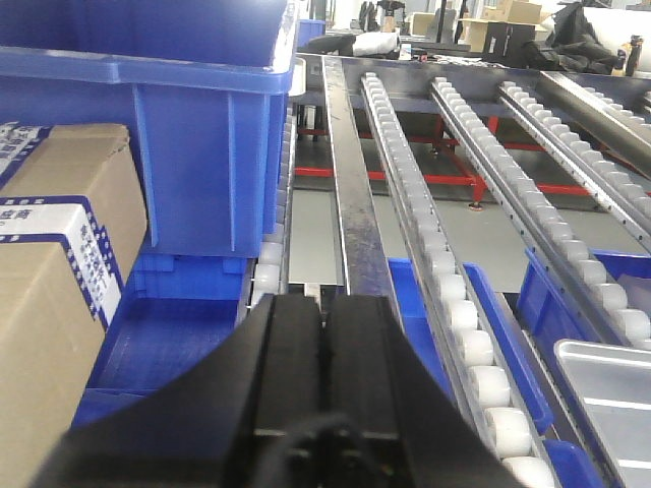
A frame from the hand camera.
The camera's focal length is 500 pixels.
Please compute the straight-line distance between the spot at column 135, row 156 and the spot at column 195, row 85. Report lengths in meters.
0.076 metres.
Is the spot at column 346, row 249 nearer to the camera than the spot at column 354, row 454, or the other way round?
The spot at column 354, row 454.
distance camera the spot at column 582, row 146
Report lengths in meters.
0.866 metres.
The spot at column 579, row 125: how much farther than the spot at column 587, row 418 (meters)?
0.738 metres.
